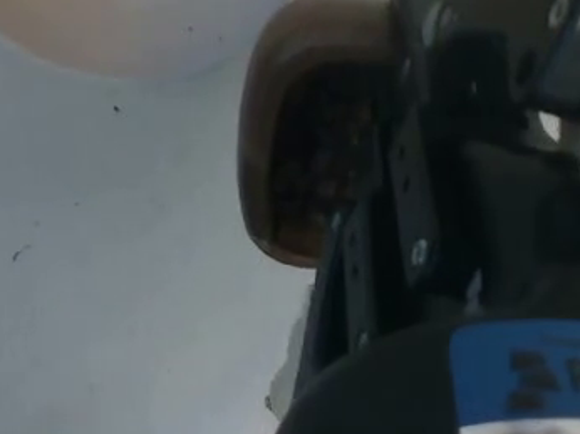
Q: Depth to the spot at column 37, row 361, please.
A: 59.1 cm.
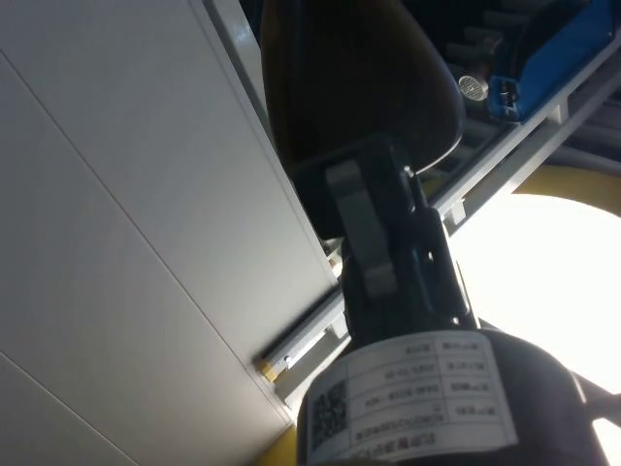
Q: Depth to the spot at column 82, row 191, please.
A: 132.8 cm.
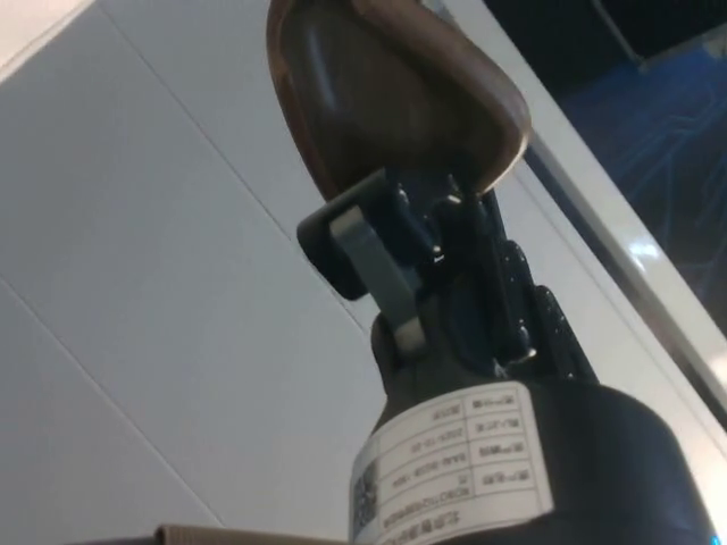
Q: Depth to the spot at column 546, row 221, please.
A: 126.8 cm.
